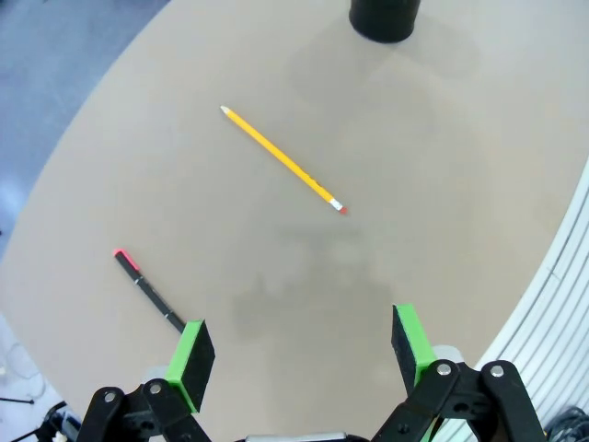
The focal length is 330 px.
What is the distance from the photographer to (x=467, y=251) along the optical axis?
32.3 cm

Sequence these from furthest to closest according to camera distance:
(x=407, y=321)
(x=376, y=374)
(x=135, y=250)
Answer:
(x=135, y=250), (x=376, y=374), (x=407, y=321)

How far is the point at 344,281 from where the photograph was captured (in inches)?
13.18

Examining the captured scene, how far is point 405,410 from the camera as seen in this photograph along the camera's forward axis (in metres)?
0.078

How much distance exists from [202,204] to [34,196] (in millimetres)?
288

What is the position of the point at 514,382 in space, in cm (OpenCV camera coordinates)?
(6.6, 4.7, 7.8)

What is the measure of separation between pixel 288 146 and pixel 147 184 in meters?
0.171

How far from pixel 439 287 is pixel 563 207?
196mm

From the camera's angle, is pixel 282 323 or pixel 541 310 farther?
pixel 541 310

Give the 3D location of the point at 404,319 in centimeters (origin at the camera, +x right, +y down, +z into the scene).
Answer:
(4.3, 3.7, 12.4)

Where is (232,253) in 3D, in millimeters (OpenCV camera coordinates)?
(-67, 28, 349)

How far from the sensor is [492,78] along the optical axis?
1.091 ft

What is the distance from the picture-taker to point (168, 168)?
36.4 centimetres

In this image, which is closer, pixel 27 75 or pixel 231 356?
pixel 231 356

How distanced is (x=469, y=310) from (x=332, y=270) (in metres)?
0.158

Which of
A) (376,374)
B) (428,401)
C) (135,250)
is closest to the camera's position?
(428,401)

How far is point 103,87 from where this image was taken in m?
0.385

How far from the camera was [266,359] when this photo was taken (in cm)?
33.7

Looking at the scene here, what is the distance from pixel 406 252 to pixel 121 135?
0.367 metres

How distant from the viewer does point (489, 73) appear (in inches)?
13.13

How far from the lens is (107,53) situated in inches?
58.69

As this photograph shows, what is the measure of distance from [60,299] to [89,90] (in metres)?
1.615
